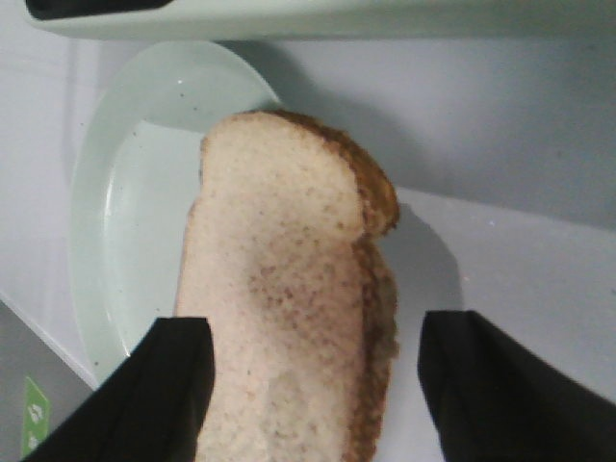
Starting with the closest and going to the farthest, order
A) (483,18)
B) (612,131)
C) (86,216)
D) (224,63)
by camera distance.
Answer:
(483,18) < (612,131) < (224,63) < (86,216)

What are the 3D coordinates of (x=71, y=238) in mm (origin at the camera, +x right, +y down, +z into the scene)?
(-128, 10, 261)

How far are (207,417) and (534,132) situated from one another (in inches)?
5.55

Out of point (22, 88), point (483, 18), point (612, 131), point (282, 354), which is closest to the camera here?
point (483, 18)

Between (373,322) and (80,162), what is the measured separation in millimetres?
193

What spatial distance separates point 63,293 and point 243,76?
232 mm

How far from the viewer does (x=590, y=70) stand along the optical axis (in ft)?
0.404

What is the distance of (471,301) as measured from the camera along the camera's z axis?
143 millimetres

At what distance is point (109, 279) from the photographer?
26.8cm

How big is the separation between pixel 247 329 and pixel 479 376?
3.36 inches

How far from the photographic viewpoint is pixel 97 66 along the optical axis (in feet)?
0.962

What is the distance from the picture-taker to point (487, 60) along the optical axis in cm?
14.0

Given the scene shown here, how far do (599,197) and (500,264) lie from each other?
30mm

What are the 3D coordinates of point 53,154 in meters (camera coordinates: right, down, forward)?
(-0.177, -0.046, 0.336)

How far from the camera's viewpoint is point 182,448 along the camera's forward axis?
0.302 feet

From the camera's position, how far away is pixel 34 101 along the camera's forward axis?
1.170 ft

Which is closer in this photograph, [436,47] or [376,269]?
[376,269]

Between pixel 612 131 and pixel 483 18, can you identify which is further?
pixel 612 131

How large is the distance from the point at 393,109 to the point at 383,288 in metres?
0.064

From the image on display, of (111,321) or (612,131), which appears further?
(111,321)

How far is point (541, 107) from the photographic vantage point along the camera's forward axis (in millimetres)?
131

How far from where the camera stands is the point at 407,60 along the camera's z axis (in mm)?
156

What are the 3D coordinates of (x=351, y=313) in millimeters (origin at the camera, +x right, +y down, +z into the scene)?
(13, 25, 129)
